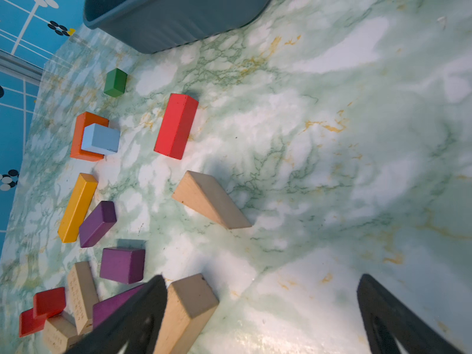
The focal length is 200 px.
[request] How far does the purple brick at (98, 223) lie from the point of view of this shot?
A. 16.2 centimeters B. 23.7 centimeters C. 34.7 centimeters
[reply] B
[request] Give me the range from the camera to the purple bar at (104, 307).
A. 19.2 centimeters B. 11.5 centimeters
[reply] A
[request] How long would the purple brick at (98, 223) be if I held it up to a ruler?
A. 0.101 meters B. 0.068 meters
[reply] B
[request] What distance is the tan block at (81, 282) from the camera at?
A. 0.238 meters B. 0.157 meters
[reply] A
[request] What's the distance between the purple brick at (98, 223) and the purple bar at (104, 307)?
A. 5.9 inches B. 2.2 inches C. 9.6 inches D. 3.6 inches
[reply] D
